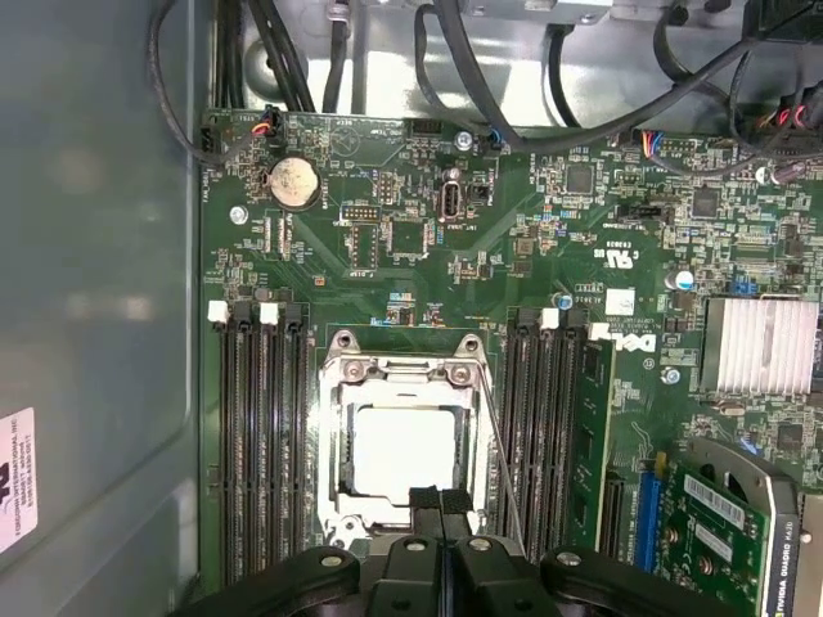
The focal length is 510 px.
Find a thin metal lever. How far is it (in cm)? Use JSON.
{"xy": [502, 450], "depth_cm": 23.0}
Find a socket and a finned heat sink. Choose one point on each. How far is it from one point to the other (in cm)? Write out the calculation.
Socket: pixel (340, 374), depth ≈ 22.3 cm
Finned heat sink: pixel (760, 341), depth ≈ 22.4 cm
Offset in the image plane ≈ 18.7 cm
Depth offset = 22.4 - 22.3 = 0.1 cm
Distance = √(offset in the image plane² + depth offset²) = √(18.7² + 0.1²) = 18.7 cm
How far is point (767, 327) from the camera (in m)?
0.22
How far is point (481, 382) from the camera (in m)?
0.23
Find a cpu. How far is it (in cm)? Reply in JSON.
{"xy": [405, 450], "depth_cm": 22.4}
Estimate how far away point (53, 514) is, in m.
0.13
